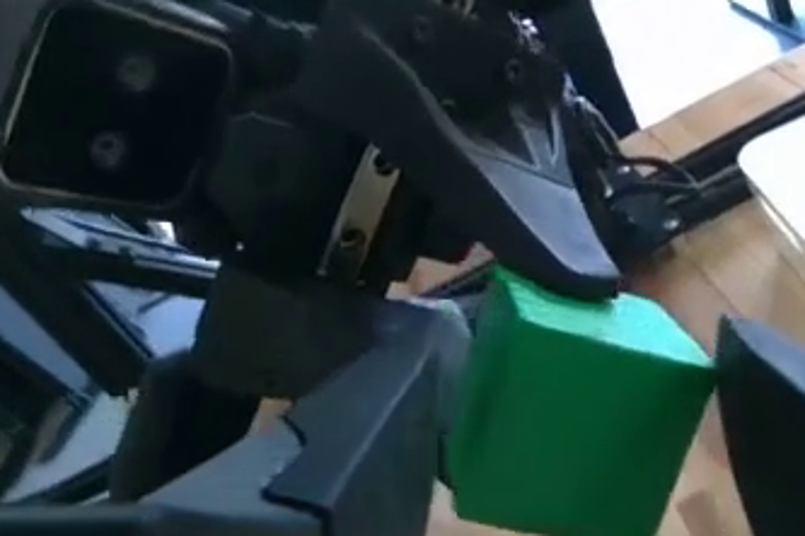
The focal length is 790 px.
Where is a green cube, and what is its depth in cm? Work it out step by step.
Pixel: (588, 377)
Edge pixels: (463, 387), (689, 441)
Size in the image = sqrt((689 - 463)**2 + (441 - 387)**2) = 232 px
Actual size ~ 3.2 cm
Depth = focal length * actual size / size in the image = 790 * 3.2 / 232 = 10.9 cm
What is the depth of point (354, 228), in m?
0.186
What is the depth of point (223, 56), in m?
0.178
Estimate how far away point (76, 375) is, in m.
2.699
